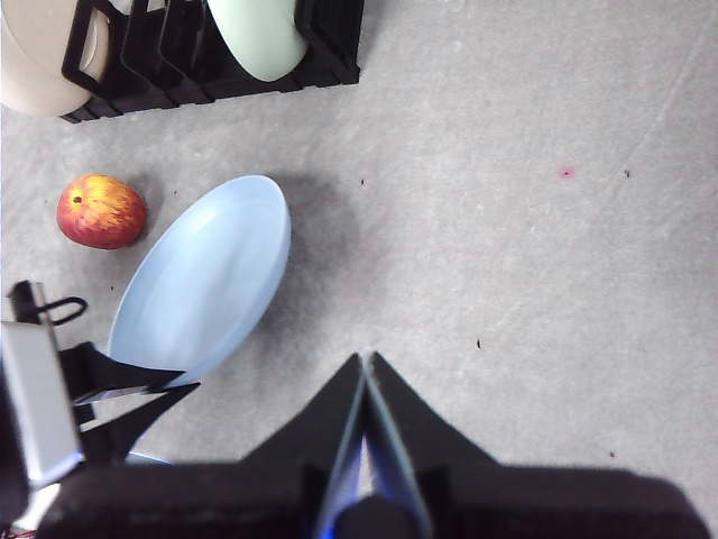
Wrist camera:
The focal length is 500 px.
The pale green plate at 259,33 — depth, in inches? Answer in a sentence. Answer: The range from the camera to the pale green plate at 259,33 is 13.8 in.
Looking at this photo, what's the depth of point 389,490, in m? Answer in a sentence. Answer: Point 389,490 lies at roughly 0.093 m from the camera.
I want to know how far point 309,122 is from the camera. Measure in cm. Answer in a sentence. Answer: The z-distance from the camera to point 309,122 is 46.1 cm.
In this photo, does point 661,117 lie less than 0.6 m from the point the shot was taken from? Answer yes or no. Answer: Yes.
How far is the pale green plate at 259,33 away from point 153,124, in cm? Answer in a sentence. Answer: The direct distance between the pale green plate at 259,33 and point 153,124 works out to 26.0 cm.
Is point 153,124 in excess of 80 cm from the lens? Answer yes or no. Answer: No.
